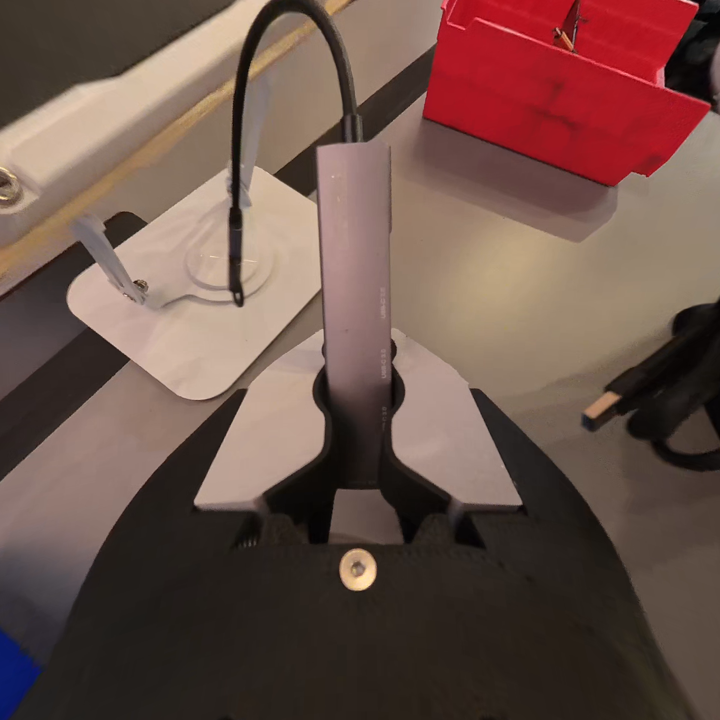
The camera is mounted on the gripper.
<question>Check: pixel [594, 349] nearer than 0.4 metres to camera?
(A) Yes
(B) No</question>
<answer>A</answer>
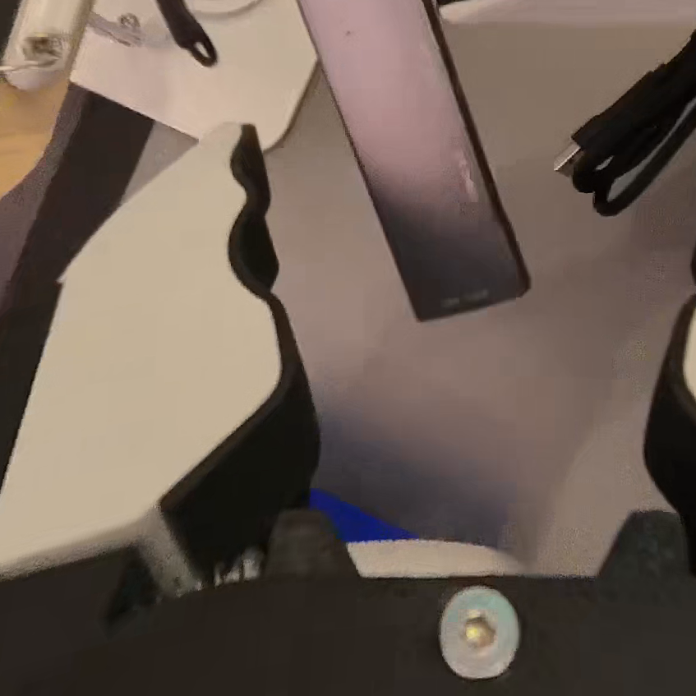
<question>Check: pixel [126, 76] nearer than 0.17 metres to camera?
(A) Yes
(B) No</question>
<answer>B</answer>
